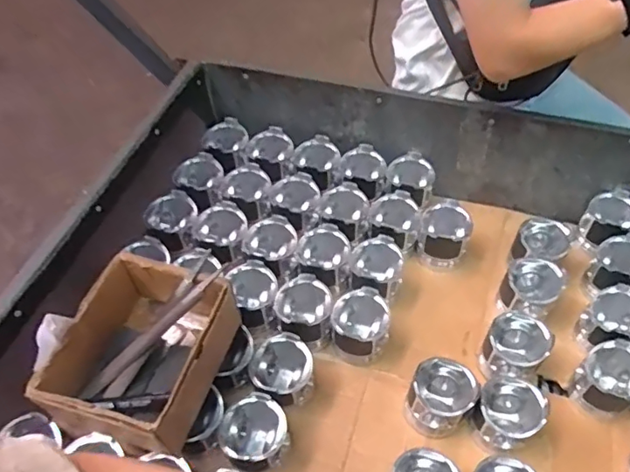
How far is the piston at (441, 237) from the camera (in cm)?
86.0
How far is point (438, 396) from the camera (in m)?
0.66
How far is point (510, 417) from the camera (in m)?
0.65
